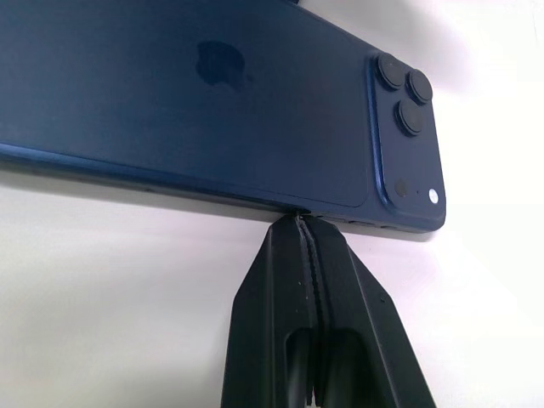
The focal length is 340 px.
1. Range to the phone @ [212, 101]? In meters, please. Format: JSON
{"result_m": 0.09}
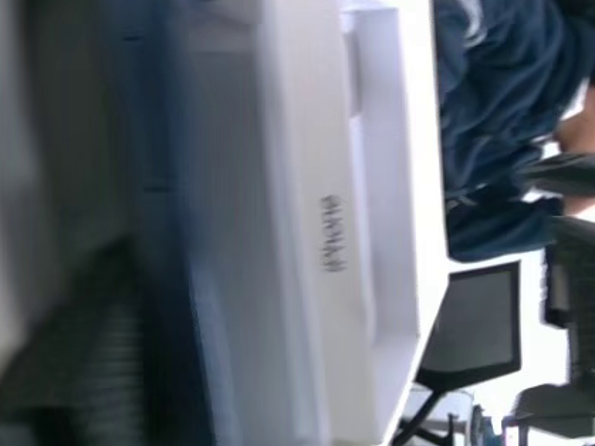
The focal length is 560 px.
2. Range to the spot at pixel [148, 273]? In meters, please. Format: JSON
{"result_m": 0.08}
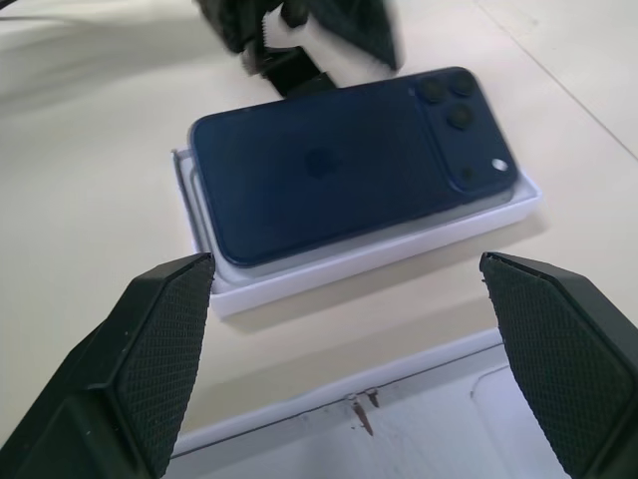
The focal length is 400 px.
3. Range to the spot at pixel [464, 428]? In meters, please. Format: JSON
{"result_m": 0.15}
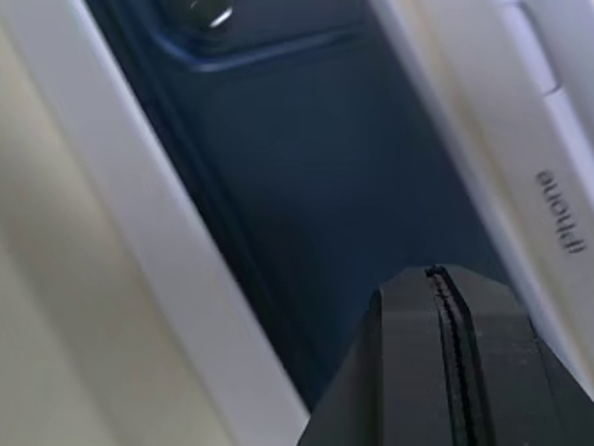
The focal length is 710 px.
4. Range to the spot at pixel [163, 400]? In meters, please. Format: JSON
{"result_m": 0.12}
